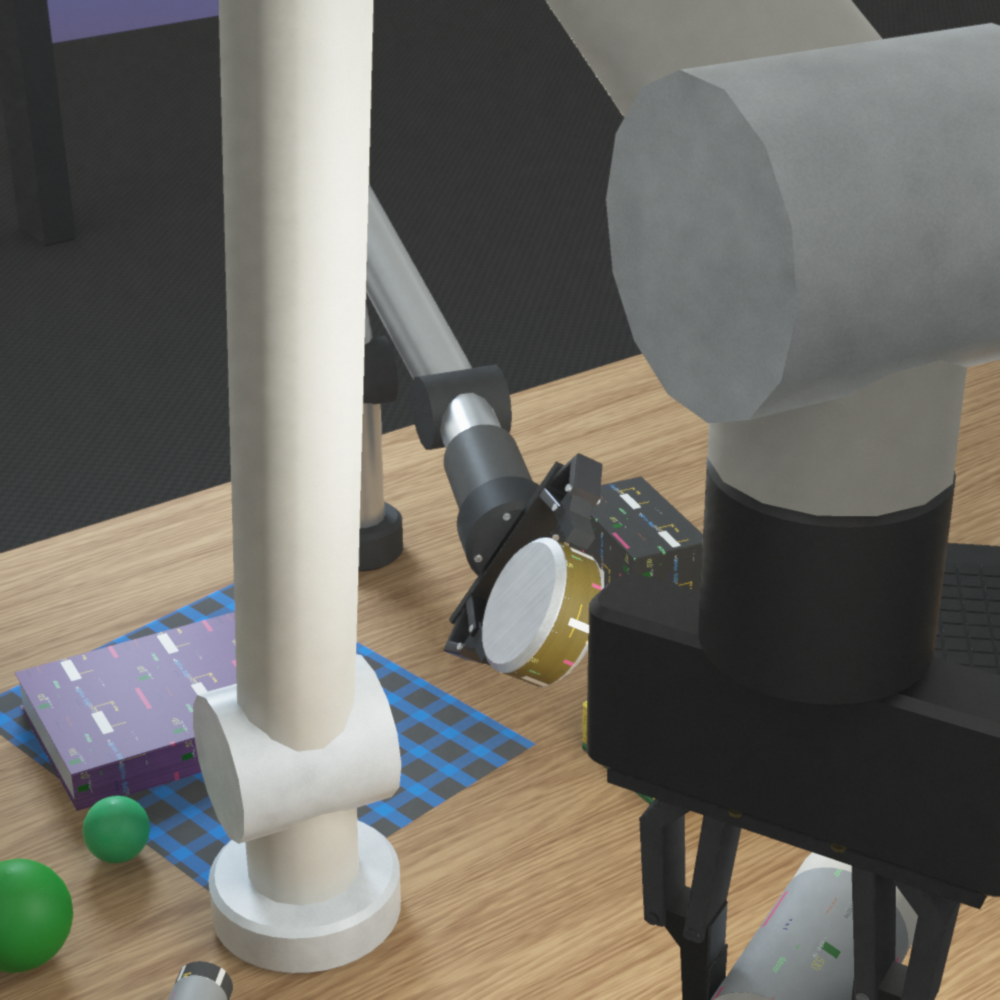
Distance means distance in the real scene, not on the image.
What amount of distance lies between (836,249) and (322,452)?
0.528 meters

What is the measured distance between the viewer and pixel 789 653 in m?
0.512

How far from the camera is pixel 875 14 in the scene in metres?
6.007

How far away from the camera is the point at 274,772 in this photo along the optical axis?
3.427 ft

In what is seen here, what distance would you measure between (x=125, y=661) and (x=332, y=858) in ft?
1.040

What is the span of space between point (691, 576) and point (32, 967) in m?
0.579

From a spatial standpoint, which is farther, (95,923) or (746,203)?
(95,923)

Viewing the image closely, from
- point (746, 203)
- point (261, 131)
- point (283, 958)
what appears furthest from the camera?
point (283, 958)

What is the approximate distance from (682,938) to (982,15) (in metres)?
5.840

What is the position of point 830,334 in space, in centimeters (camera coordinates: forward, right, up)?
(44.1, 7.9, 4.0)

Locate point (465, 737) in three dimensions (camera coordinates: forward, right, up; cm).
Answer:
(131.7, -2.5, -17.0)

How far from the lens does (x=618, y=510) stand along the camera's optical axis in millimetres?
1455

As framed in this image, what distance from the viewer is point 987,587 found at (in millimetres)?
1471

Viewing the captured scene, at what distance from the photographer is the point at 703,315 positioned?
1.538ft

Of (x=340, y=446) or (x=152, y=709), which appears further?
(x=152, y=709)

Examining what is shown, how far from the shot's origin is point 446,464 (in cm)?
124.3

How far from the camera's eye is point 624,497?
1.474 m
